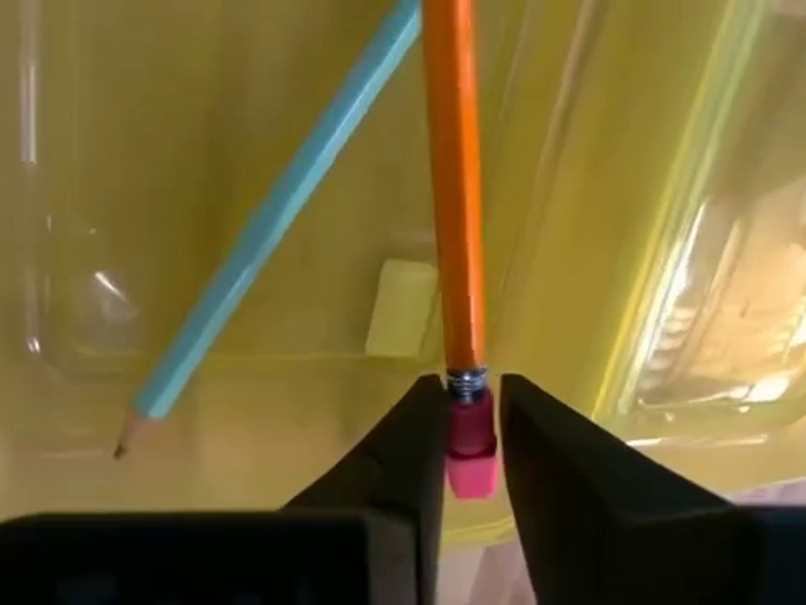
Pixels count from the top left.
gripper approach distance the light-blue pencil located at (266, 236): 1.1 cm.
sideways offset of the orange pencil located at (450, 185) from fingertips: Left 0.7 cm.
the light-blue pencil located at (266, 236) left-right offset relative to the gripper: Left 4.3 cm.
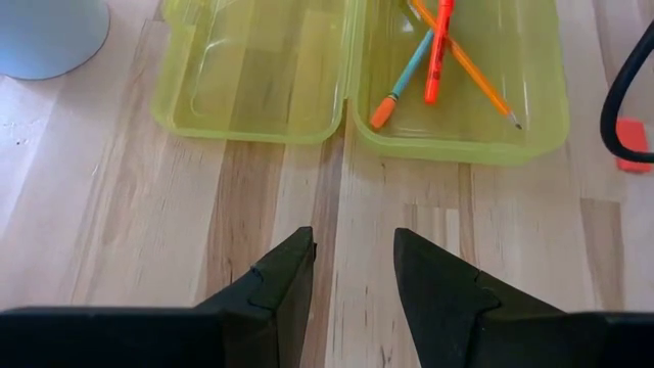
gripper approach distance the orange pencil located at (472, 74): 17.8 cm.
sideways offset of the orange pencil located at (472, 74) from fingertips: Right 10.2 cm.
the blue-green pencil located at (401, 86) left-right offset relative to the gripper: Right 4.5 cm.
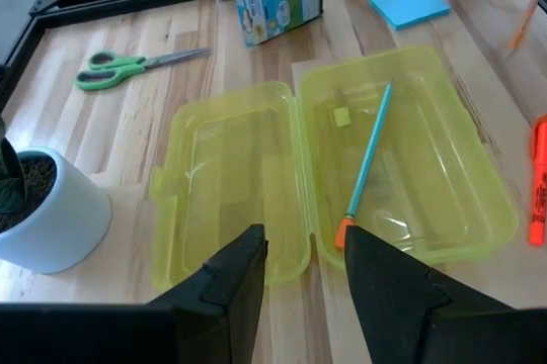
gripper approach distance the red-orange pen located at (540, 182): 16.4 cm.
sideways offset of the red-orange pen located at (540, 182) from fingertips: Right 20.9 cm.
the green pencil located at (370, 152) left-right offset relative to the gripper: Right 7.5 cm.
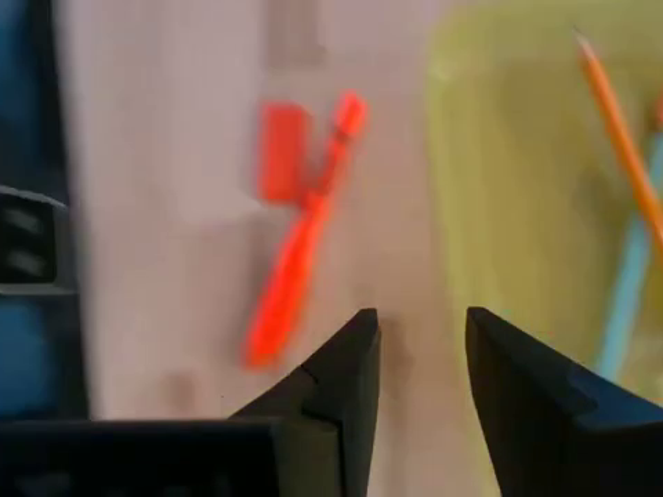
gripper approach distance the small red block located at (283, 153): 12.3 cm.
sideways offset of the small red block located at (283, 153) from fingertips: Left 6.1 cm.
